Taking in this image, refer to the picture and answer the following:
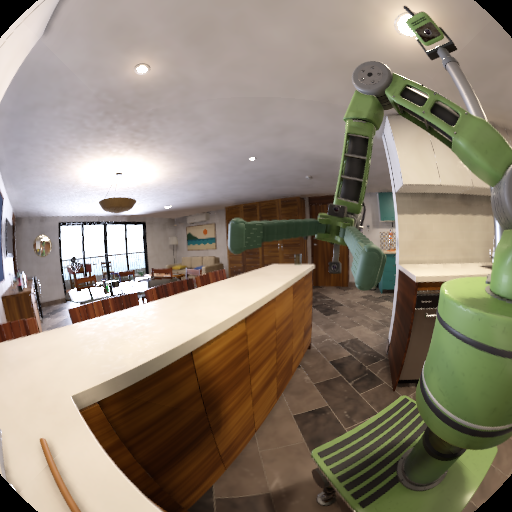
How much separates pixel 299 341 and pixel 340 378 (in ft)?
1.75

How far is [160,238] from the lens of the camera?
660.3 cm

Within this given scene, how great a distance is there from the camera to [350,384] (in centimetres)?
134.4

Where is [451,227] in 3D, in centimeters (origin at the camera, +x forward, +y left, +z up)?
(124.9, -182.1, 26.6)

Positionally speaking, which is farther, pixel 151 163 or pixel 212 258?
pixel 212 258

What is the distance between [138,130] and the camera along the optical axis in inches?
51.88

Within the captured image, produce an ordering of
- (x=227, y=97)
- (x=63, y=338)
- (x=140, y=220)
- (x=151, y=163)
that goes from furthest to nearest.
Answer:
(x=140, y=220)
(x=151, y=163)
(x=227, y=97)
(x=63, y=338)

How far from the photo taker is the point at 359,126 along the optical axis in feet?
1.17

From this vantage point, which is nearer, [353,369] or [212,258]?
[353,369]

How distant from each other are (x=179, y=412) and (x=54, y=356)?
406 mm

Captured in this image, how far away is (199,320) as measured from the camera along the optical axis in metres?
0.66

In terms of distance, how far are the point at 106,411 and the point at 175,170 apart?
277.7 cm

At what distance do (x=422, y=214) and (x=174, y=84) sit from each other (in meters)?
2.22

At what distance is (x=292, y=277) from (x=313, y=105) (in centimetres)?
133.1

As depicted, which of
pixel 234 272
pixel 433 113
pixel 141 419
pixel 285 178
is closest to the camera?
pixel 433 113

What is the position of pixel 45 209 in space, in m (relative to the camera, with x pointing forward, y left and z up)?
(2.579, 4.530, 1.001)

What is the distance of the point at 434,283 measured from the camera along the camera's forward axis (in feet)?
3.21

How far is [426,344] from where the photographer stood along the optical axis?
100.8 centimetres

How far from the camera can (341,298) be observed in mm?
3768

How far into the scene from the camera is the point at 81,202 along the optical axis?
292.1cm

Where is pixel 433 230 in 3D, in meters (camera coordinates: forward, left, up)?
(1.352, -1.634, 0.235)

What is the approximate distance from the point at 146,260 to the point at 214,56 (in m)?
6.55

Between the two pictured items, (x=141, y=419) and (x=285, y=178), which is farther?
(x=285, y=178)
